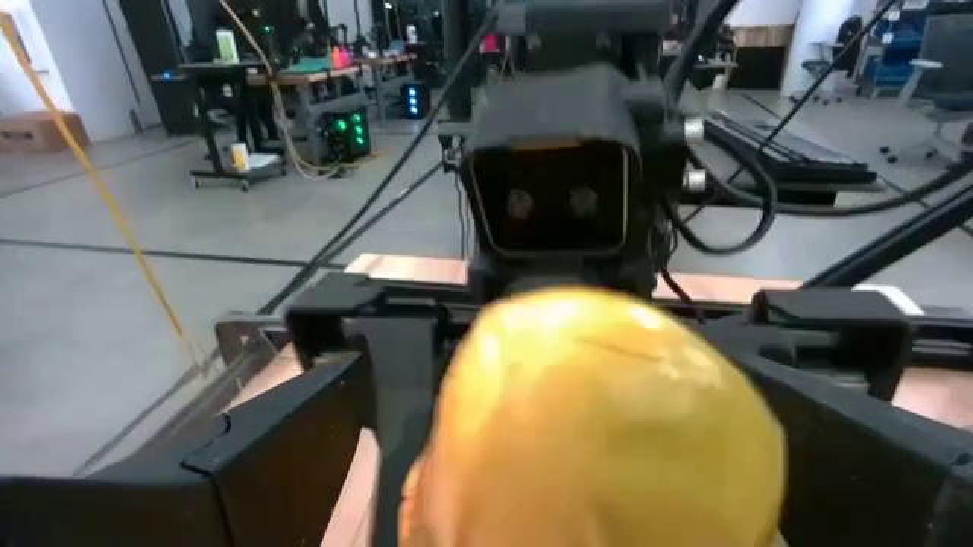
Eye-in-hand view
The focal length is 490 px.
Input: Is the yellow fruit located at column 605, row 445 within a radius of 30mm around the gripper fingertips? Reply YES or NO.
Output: NO.
